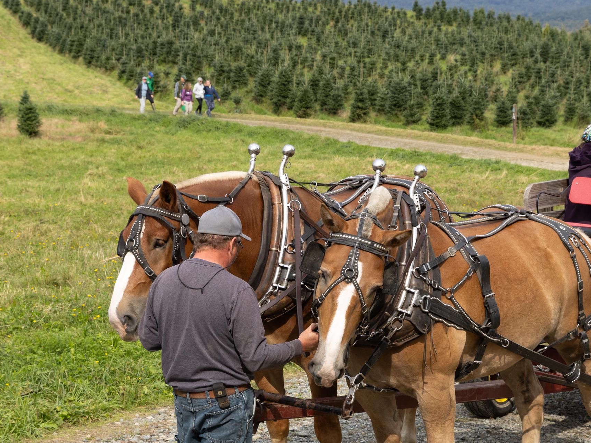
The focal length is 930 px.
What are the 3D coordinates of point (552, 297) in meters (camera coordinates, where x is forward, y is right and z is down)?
(5.83, 1.62, 0.48)

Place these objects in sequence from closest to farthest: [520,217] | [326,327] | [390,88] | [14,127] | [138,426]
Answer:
[326,327], [520,217], [138,426], [14,127], [390,88]

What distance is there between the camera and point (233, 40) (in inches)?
2113

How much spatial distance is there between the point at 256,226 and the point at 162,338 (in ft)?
3.05

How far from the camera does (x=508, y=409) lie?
8.28 meters

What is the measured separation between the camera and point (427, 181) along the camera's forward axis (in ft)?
71.1

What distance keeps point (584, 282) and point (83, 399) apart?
15.0 ft

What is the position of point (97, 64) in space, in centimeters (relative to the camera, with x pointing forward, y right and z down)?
(5628, -1165, -928)

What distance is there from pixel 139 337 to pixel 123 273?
359mm

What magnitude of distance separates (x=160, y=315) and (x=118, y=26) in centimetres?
5926

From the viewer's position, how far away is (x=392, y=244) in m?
4.82

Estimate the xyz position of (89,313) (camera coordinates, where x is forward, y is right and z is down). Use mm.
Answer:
(10620, -2331, 1041)

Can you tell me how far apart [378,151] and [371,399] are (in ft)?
73.7

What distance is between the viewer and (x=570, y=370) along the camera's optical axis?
6.08m

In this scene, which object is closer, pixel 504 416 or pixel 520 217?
pixel 520 217

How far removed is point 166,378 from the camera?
4.78m

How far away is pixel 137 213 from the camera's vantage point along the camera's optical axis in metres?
5.02

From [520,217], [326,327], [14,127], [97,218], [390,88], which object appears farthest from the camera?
[390,88]

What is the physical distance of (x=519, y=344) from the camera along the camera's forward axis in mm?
5621

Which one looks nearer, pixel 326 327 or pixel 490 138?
pixel 326 327

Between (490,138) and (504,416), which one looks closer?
(504,416)

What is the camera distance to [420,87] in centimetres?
4237

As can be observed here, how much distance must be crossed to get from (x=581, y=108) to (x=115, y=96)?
22.9 meters
